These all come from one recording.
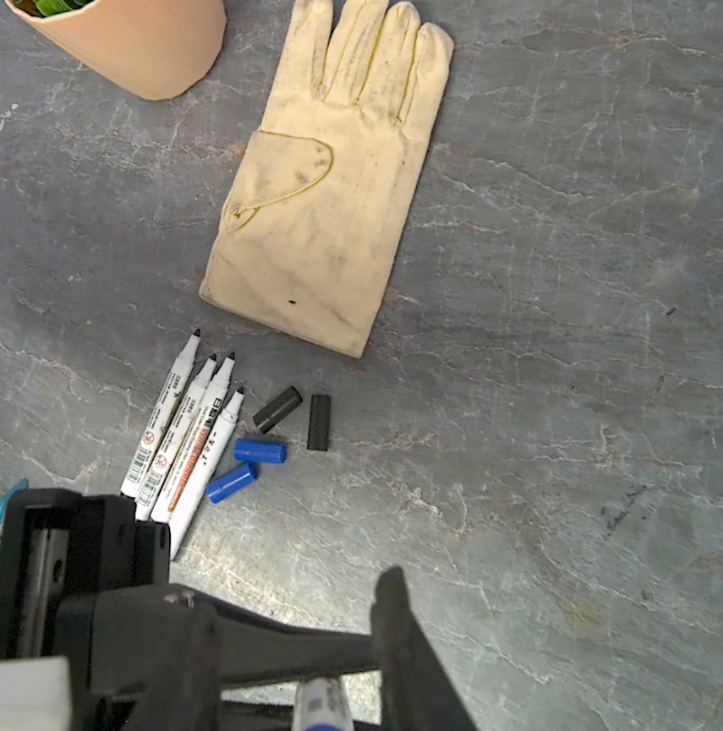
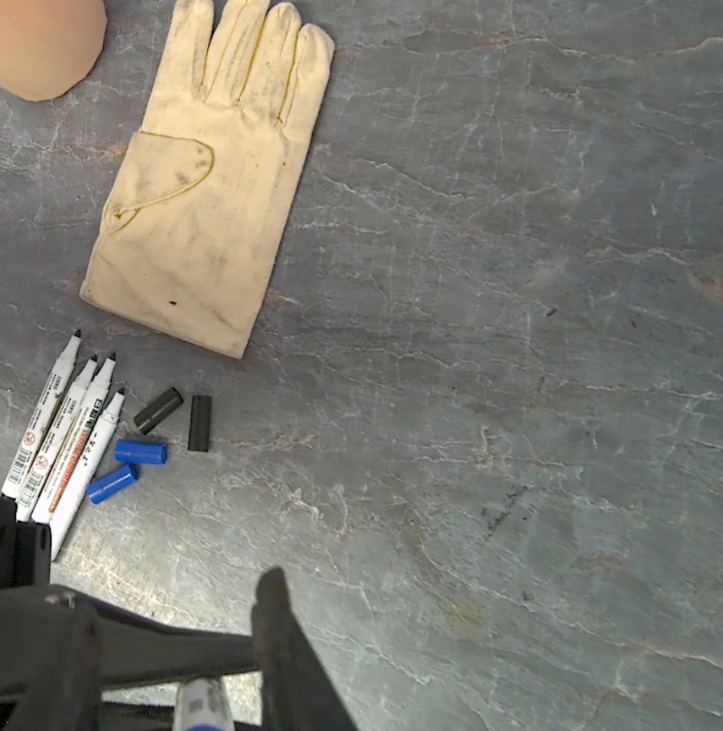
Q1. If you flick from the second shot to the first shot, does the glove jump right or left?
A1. right

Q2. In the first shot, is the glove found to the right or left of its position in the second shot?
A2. right

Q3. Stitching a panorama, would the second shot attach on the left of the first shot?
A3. no

